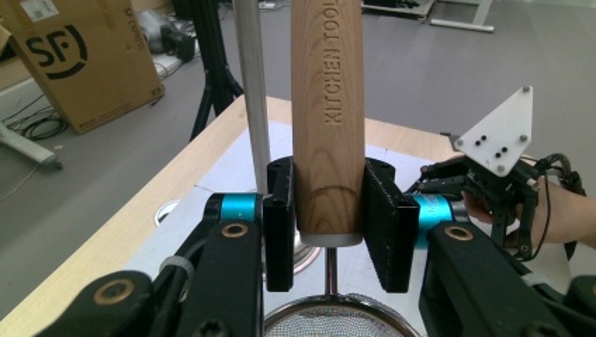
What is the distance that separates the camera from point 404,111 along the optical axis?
1.690 metres

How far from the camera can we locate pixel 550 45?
2.320m

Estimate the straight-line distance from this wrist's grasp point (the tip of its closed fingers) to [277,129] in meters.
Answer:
0.463

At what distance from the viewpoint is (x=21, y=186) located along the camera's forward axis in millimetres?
1296

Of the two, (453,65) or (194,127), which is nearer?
(194,127)

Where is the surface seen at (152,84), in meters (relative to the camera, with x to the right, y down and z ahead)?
(-0.825, -0.475, 1.719)

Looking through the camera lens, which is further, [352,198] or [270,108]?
[270,108]

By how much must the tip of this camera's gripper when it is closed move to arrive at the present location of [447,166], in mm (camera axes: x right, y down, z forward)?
(158, -10, 228)

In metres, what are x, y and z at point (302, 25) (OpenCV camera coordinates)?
(0.001, -0.043, 0.092)

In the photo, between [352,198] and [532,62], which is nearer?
[352,198]

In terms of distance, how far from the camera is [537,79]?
76.68 inches

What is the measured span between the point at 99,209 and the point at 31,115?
0.933 m

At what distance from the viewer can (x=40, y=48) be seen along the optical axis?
1279mm

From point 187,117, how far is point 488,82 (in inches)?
72.69

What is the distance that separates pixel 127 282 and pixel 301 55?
0.243 ft

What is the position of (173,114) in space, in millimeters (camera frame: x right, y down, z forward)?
(-686, -299, 1676)

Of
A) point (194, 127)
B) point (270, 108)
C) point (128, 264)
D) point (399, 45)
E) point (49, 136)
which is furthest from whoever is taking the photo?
point (399, 45)

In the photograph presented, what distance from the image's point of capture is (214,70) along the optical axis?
1287mm

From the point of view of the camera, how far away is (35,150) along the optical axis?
1.356 m

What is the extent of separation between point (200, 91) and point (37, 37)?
76.9cm

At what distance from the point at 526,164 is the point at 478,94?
1.814 metres

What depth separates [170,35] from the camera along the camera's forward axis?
2040 millimetres

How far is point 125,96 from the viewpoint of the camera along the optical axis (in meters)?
1.631

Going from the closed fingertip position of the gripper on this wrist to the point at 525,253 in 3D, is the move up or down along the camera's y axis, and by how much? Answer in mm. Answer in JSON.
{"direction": "down", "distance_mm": 70}

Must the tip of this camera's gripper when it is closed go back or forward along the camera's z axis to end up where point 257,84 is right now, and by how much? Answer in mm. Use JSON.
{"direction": "forward", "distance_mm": 146}

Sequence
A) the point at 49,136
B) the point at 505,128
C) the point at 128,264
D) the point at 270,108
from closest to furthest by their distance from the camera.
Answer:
the point at 505,128
the point at 128,264
the point at 270,108
the point at 49,136

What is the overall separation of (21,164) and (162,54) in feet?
3.605
